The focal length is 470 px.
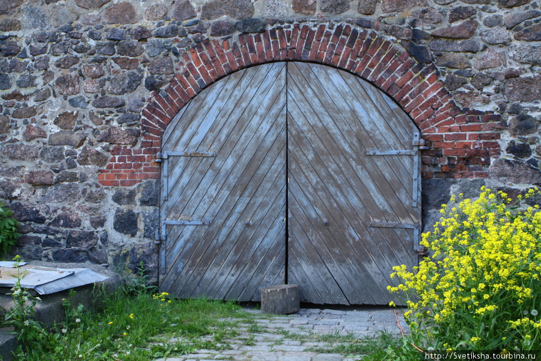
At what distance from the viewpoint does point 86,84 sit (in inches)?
207

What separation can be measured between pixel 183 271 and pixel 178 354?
173 centimetres

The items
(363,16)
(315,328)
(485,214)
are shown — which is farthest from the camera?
(363,16)

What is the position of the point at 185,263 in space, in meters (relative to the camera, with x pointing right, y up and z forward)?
(-0.91, -0.89, 5.04)

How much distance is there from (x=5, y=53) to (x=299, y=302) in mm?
4399

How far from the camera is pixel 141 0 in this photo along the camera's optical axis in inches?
205

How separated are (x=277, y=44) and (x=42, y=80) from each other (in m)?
2.73

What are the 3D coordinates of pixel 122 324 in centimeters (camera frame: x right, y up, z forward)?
(-121, -117, 384)

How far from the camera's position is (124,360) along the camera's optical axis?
3.21 m

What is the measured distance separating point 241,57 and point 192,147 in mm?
1085

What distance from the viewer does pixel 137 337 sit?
3561 mm

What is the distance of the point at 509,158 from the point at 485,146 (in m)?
0.25

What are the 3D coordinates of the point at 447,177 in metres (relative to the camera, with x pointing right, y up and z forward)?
(1.75, 0.03, 4.64)

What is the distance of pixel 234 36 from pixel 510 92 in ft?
9.30

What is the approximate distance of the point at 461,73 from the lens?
4660mm

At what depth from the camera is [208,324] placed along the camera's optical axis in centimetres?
404

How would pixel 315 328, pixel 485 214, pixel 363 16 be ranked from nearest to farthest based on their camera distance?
pixel 485 214 → pixel 315 328 → pixel 363 16

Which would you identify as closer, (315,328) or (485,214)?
(485,214)

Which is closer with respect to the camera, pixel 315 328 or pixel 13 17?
pixel 315 328

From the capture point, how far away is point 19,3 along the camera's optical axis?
18.0 feet

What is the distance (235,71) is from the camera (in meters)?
5.02

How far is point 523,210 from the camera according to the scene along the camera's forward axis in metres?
4.52
